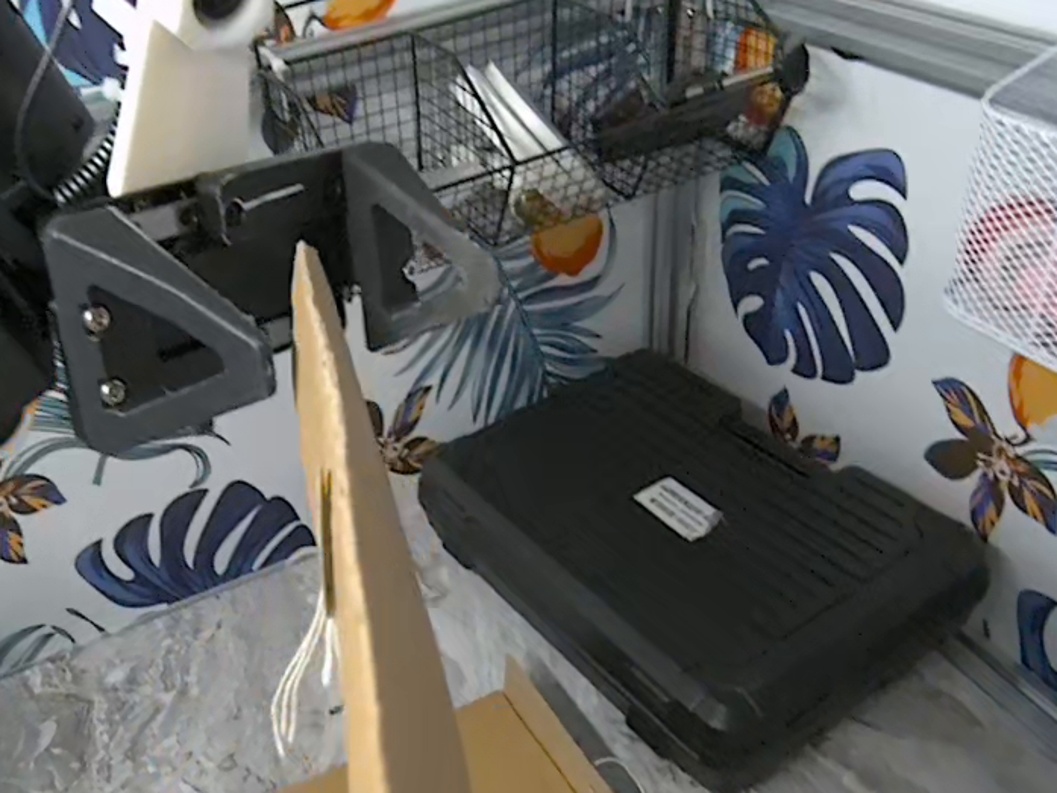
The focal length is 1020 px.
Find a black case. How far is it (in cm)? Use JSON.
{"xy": [743, 628], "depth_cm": 70.0}
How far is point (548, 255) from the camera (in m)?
0.938
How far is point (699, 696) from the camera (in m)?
0.666
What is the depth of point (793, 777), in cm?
69.7
